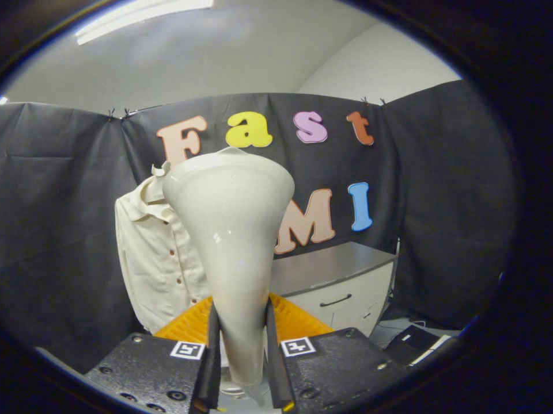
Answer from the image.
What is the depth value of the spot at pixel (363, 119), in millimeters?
roughly 1012 millimeters
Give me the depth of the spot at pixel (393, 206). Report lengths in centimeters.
roughly 105.8 centimeters
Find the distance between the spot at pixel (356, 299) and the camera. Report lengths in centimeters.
roughly 53.0 centimeters
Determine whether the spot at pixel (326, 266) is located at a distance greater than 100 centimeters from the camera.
no
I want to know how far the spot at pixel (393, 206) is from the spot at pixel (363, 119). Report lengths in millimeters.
roughly 655 millimeters
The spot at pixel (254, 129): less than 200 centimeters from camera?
yes
